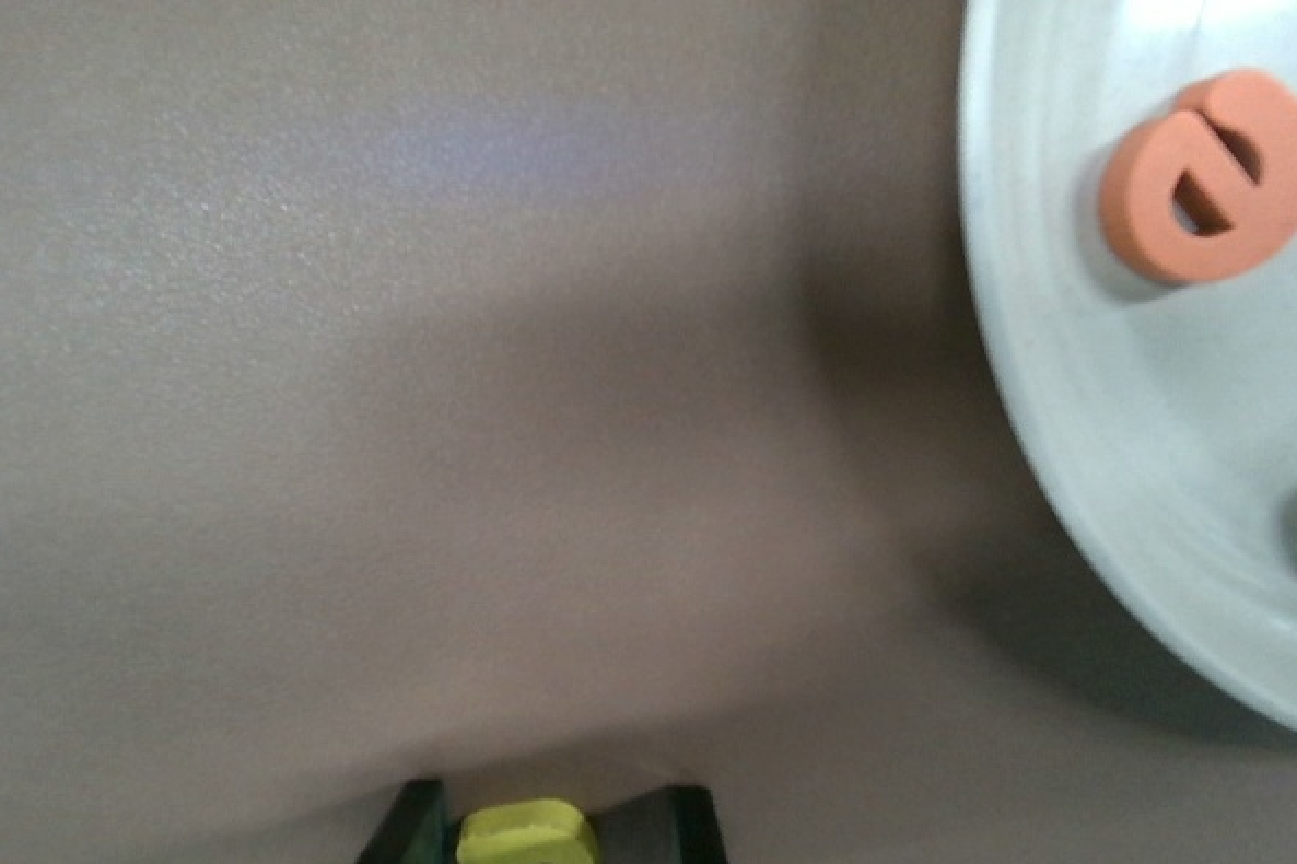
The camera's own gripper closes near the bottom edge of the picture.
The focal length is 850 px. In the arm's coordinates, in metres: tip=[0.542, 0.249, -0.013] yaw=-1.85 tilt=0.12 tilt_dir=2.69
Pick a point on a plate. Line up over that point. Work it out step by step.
Plate: at (1155, 399)
Where the gripper would land: (557, 836)
Gap right in the image ≈ 0.096 m
Gap up in the image ≈ 0.084 m
Image right, in the arm's axes = (cos(yaw), sin(yaw)) = (cos(-1.85), sin(-1.85)) = (-0.276, -0.961)
Image up, in the arm's axes = (-sin(yaw), cos(yaw)) = (0.961, -0.276)
Move = gap right * image right + gap up * image up = 0.096 * (-0.276, -0.961) + 0.084 * (0.961, -0.276) = (0.054, -0.115) m
Target = tip + move = (0.542, 0.249) + (0.054, -0.115) = (0.596, 0.134) m
Length of the move = sqrt(0.054^2 + (-0.115)^2) = 0.127 m
Lined up before the move (within 0.02 m)? 0.127 >= 0.02, so no
